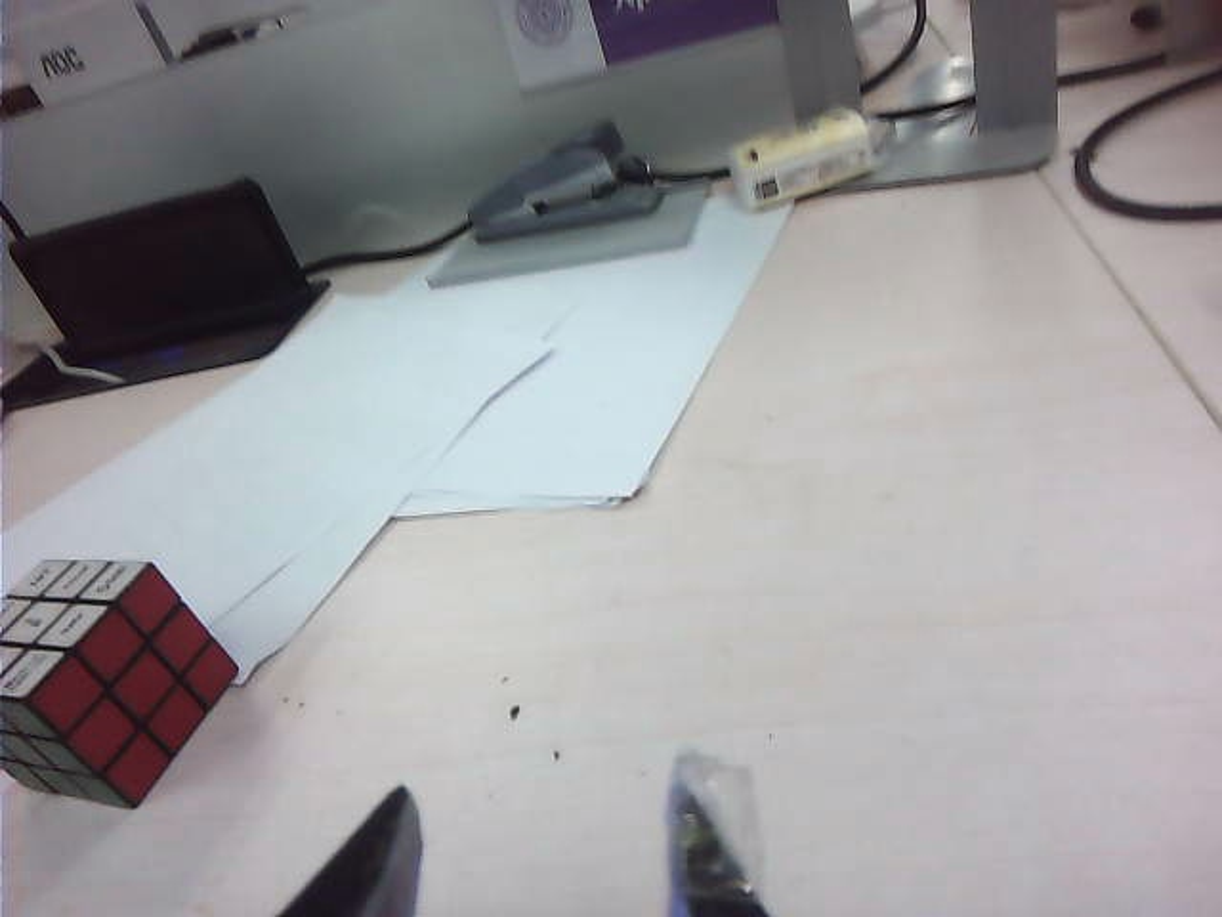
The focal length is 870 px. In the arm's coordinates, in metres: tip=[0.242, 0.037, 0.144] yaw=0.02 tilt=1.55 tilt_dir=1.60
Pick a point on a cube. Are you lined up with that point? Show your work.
Cube: at (111, 669)
Spot straight below the gripper: below the picture
Offset right in the picture ≈ -0.184 m
Offset up in the picture ≈ 0.133 m
Picture right, in the arm's axes = (cos(yaw), sin(yaw)) = (cos(0.02), sin(0.02)) = (1.000, 0.020)
Picture up, in the arm's axes = (-sin(yaw), cos(yaw)) = (-0.020, 1.000)
Move = offset right · picture right + offset up · picture up = -0.184 · (1.000, 0.020) + 0.133 · (-0.020, 1.000) = (-0.187, 0.129) m
Goal = tip + move = (0.242, 0.037) + (-0.187, 0.129) = (0.055, 0.166) m
Length of the move = √((-0.187)² + 0.129²) = 0.227 m
Lined up (within 0.02 m)? 0.227 ≥ 0.02, so no
